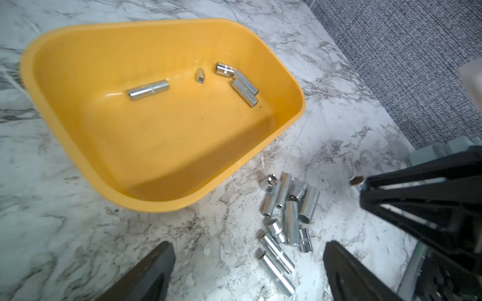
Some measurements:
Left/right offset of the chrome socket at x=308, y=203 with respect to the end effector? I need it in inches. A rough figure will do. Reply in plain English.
Roughly 3 inches to the right for the chrome socket at x=308, y=203.

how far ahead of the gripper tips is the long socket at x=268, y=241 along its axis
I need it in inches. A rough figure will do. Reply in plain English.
The long socket at x=268, y=241 is 2 inches ahead.

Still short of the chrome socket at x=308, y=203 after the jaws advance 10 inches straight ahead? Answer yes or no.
no

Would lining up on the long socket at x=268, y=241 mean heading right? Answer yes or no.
yes

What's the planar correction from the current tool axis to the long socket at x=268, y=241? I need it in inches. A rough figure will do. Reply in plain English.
The sideways and vertical offset from the gripper's axis to the long socket at x=268, y=241 is 1 inch to the right and 3 inches down.

